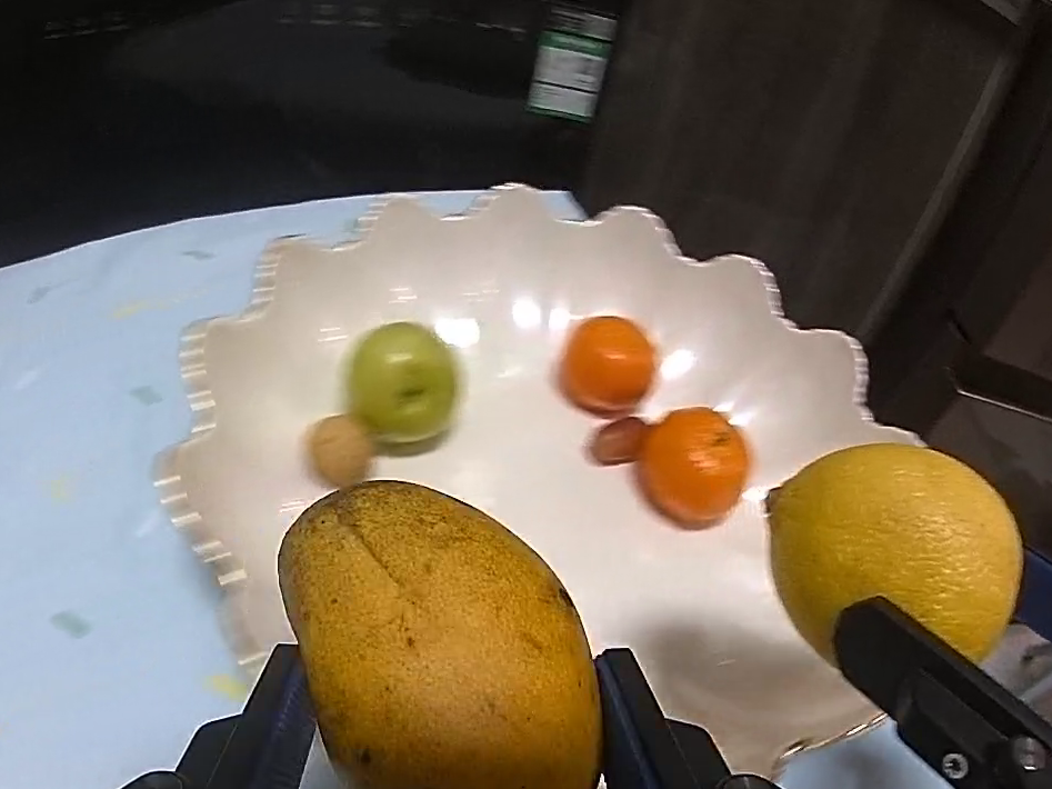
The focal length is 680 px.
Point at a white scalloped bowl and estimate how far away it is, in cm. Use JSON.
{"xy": [805, 355], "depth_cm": 28.3}
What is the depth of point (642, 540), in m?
0.269
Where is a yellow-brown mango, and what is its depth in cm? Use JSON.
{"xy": [444, 673], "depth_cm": 9.6}
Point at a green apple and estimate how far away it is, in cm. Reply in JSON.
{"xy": [406, 385], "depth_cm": 25.7}
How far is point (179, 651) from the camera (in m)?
0.223
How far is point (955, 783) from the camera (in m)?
0.080
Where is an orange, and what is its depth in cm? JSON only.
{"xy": [695, 466], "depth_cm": 25.4}
